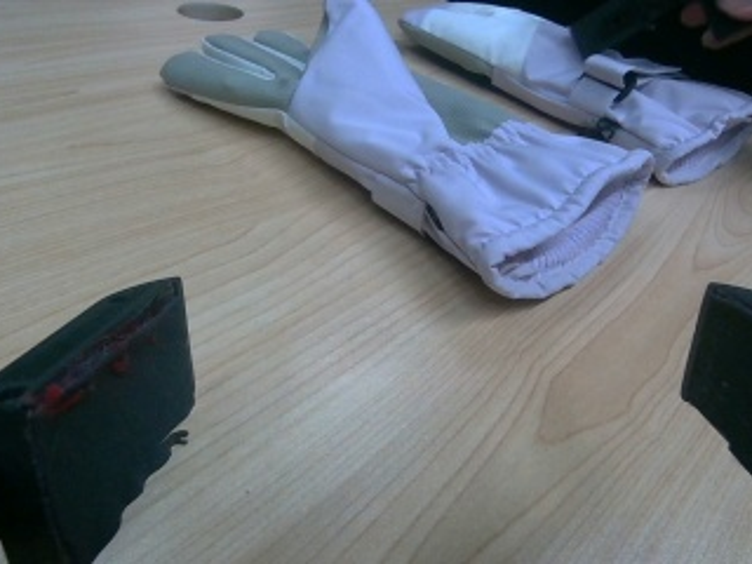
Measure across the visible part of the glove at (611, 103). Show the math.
Actual span ≈ 22.8 cm
Opposite edges: (402, 28), (736, 149)
Span in the image = √((736 - 402)² + (149 - 28)²) = 355 px
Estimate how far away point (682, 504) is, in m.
0.14
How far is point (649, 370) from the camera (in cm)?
17.2
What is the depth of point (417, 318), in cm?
17.5
